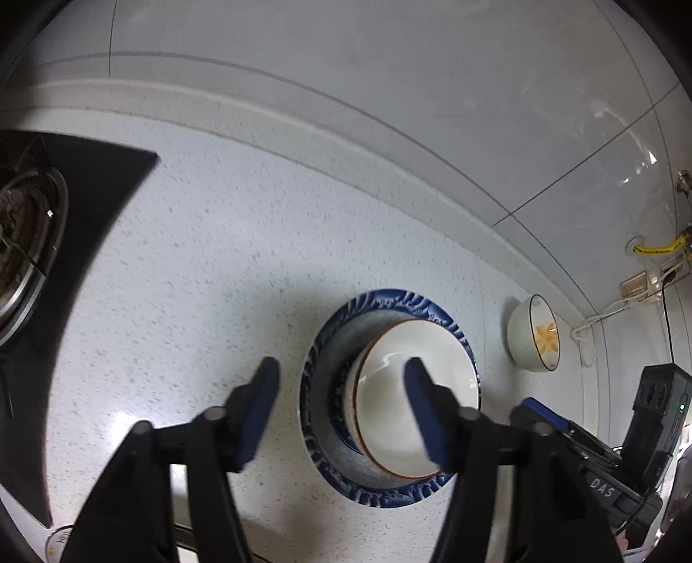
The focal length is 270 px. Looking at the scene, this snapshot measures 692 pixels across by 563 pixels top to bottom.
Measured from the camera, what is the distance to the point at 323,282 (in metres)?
0.25

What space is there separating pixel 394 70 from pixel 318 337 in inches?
9.80

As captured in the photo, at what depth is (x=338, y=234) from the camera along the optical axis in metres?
0.28

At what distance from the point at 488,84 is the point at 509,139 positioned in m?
0.07

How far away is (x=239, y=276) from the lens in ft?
0.70

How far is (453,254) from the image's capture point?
353 mm

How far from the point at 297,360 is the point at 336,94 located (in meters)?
0.26

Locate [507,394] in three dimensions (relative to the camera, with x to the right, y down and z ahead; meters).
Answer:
(0.239, 0.148, 0.309)

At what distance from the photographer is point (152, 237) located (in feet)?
0.62

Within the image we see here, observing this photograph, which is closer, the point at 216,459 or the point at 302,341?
the point at 216,459

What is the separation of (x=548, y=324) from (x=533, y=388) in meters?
0.11

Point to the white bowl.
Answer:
(389, 411)

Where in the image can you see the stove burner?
[21,242]

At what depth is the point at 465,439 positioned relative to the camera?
0.07 m

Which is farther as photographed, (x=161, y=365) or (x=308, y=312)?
(x=308, y=312)

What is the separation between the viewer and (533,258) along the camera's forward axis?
369mm

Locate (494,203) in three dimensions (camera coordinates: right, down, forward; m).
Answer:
(0.204, -0.118, 0.301)

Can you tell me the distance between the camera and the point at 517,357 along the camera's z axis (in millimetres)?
307

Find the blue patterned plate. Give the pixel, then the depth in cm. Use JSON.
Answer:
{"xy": [380, 303], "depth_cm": 21.2}

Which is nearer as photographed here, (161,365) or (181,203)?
(161,365)
